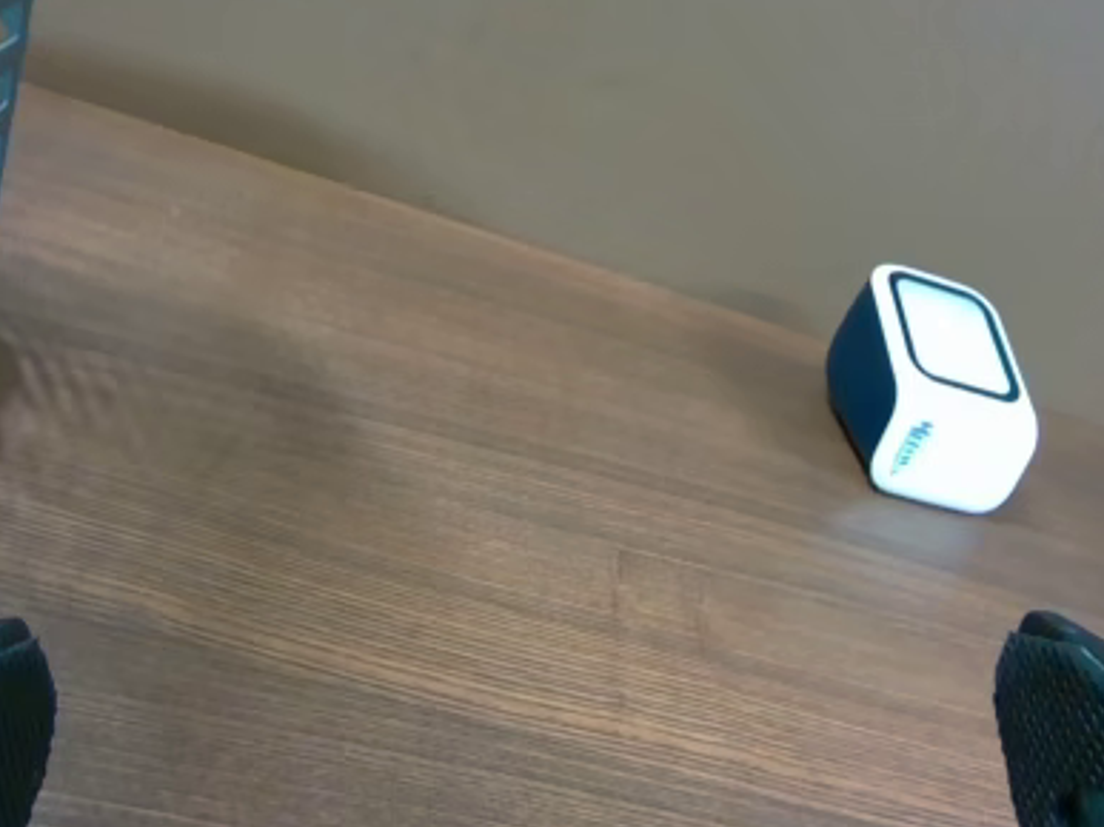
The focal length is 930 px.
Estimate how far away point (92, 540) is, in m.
0.305
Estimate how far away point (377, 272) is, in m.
0.524
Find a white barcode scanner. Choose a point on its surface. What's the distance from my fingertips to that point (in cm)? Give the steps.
Where the fingertips would meet: at (523, 670), depth ≈ 9.5 cm
White barcode scanner: at (922, 380), depth ≈ 48.5 cm
Forward = object depth − fingertip depth = 48.5 − 9.5 = 39.0 cm
Right of the fingertips ≈ 20.5 cm
Down from the fingertips ≈ -1.4 cm
Straight-line distance = √(forward² + right² + down²) = √(39.0² + 20.5² + (-1.4)²) = 44.1 cm
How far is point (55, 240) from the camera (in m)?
0.444
